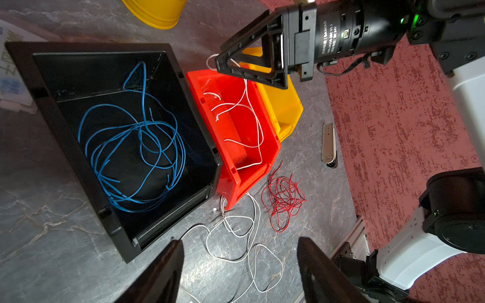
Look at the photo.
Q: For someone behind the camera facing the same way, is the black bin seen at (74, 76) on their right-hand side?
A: no
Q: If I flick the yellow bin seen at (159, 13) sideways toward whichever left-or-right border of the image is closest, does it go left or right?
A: left
